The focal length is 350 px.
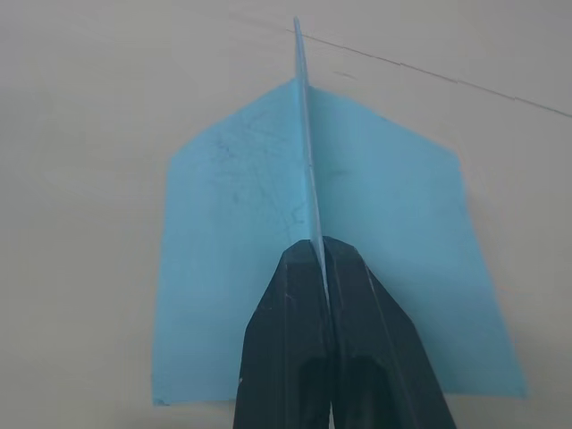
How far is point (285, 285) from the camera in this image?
7.1 centimetres

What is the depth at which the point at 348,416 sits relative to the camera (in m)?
0.061

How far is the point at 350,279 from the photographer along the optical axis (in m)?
0.072

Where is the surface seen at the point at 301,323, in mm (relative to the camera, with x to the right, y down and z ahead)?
(3, 21, 64)

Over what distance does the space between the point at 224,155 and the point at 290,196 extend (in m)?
0.036

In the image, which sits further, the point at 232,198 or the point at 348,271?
the point at 232,198

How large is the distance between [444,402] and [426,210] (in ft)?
0.248

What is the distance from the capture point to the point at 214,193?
0.127m

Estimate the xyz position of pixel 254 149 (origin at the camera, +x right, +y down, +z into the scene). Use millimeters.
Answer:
(-12, -24, 134)

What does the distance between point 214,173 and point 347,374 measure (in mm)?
92

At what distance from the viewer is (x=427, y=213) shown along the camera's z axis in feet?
0.392

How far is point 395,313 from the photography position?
6.6 centimetres

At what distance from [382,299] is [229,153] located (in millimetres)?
89

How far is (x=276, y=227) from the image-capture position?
11.3cm

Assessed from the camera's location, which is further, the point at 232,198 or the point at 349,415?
the point at 232,198

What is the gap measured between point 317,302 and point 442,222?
0.229 ft

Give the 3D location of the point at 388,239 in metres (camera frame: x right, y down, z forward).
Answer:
(0.033, 0.009, 0.112)

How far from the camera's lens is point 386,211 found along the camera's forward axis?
118 mm

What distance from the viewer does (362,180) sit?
125 millimetres
